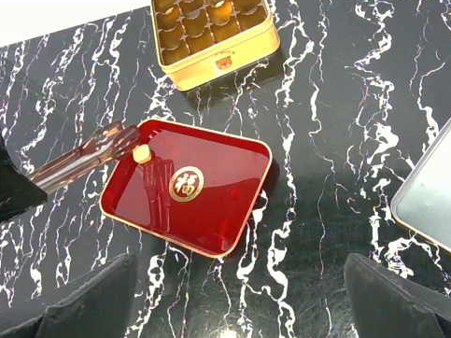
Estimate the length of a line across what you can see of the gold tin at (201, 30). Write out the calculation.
True span ≈ 18.4 cm
Edge pixels: (156, 45), (269, 8)
Span in pixels = sqrt((269 - 156)^2 + (45 - 8)^2) = 119 px
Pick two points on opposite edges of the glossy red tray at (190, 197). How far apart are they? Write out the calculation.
True span ≈ 16.7 cm
Edge pixels: (163, 237), (205, 130)
Span in pixels = sqrt((205 - 163)^2 + (237 - 130)^2) = 115 px
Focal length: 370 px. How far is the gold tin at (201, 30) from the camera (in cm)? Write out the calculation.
Distance from the camera = focal length * true span / span in pixels = 370 * 18.4 / 119 = 57.2 cm
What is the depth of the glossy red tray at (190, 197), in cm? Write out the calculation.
Distance from the camera = focal length * true span / span in pixels = 370 * 16.7 / 115 = 53.7 cm
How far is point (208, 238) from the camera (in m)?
0.49
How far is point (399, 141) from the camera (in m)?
0.45
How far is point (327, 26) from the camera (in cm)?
54.4
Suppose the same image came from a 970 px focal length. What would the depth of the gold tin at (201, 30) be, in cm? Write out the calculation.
Distance from the camera = focal length * true span / span in pixels = 970 * 18.4 / 119 = 150.0 cm
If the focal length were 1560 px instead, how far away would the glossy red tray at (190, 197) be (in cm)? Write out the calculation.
Distance from the camera = focal length * true span / span in pixels = 1560 * 16.7 / 115 = 226.5 cm
